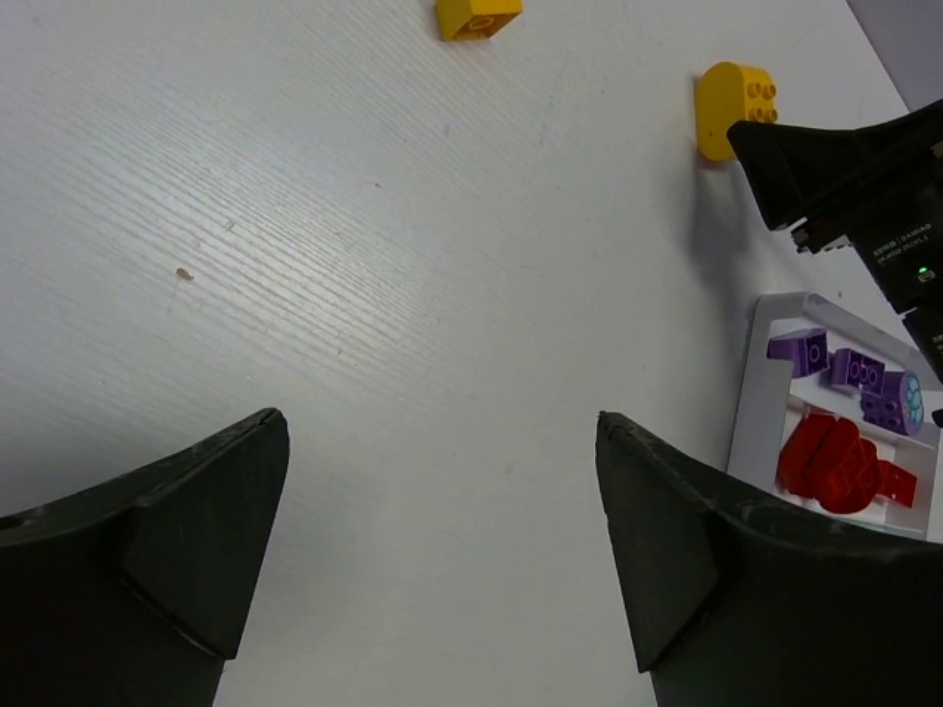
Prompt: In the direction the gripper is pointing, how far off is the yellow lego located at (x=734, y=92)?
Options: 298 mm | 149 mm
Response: 298 mm

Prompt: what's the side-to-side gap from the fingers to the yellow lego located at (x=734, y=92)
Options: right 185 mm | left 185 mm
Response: right 185 mm

